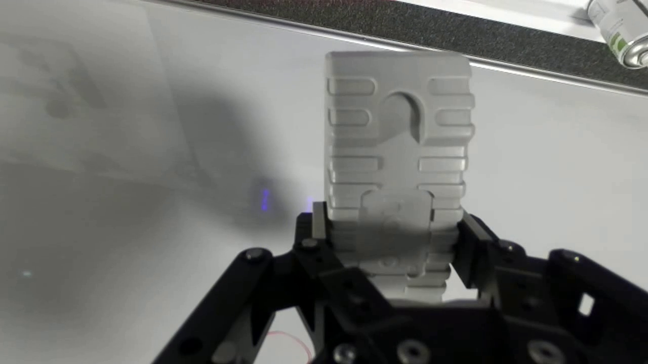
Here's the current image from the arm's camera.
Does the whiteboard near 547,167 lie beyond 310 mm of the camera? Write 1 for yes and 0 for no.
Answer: 1
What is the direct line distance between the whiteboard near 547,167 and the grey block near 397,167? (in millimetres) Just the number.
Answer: 521
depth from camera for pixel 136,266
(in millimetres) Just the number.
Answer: 527
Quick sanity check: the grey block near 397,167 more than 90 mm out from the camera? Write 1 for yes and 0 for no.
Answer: 1
